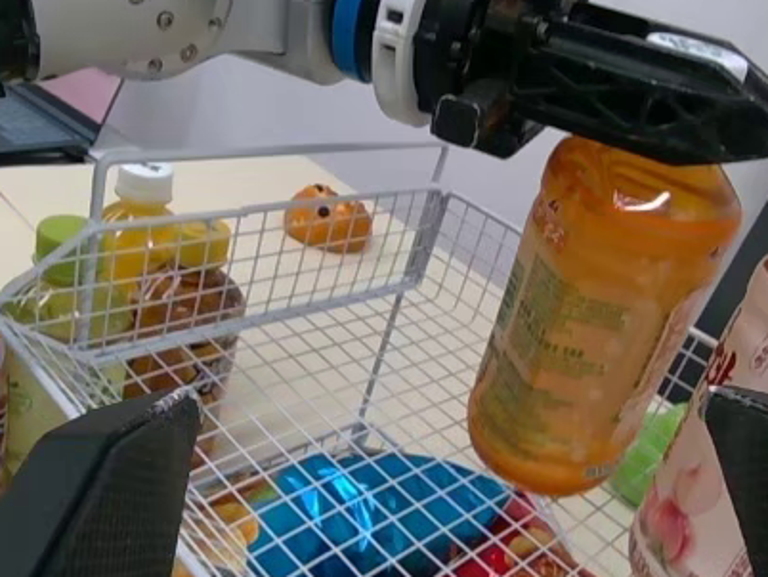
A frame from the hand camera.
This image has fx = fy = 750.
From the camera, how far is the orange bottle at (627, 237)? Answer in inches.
~7.6 inches
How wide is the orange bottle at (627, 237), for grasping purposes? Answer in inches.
~2.1 inches
